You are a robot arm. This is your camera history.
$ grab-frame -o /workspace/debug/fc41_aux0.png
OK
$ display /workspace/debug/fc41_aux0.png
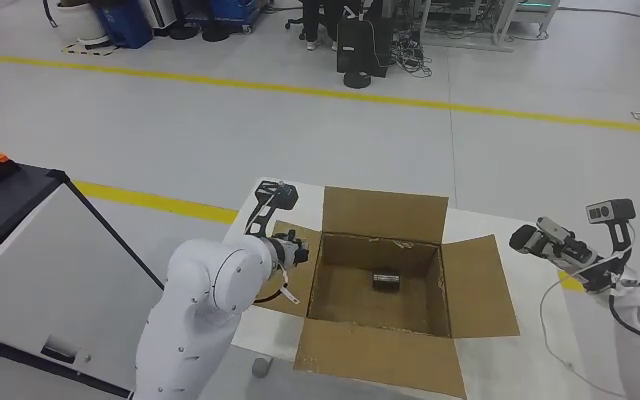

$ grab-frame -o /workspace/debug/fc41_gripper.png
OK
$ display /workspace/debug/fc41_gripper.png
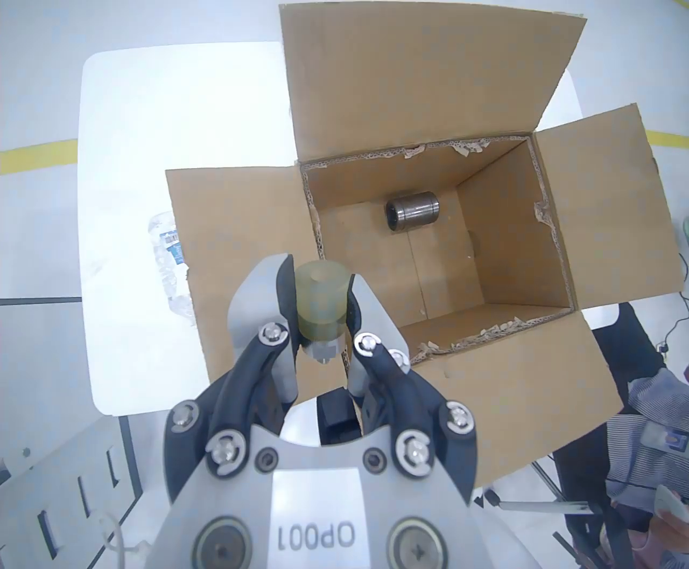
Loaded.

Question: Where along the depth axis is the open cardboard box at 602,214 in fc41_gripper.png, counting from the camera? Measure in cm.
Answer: Roughly 28.2 centimetres.

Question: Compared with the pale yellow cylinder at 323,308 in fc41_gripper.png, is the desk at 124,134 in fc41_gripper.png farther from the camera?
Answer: Yes.

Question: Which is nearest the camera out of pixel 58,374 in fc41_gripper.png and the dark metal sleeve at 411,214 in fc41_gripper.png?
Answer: The dark metal sleeve at 411,214 in fc41_gripper.png.

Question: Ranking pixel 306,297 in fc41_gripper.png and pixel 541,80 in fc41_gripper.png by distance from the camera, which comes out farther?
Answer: Pixel 541,80 in fc41_gripper.png.

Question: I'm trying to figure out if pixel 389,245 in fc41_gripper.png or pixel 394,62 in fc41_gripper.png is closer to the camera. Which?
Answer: Pixel 394,62 in fc41_gripper.png.

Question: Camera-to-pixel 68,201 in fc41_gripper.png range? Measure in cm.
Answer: Roughly 90.6 centimetres.

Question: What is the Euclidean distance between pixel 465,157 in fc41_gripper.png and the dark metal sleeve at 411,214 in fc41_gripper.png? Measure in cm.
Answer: Roughly 10.2 centimetres.

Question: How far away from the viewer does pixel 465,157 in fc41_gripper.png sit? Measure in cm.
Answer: Roughly 32.4 centimetres.

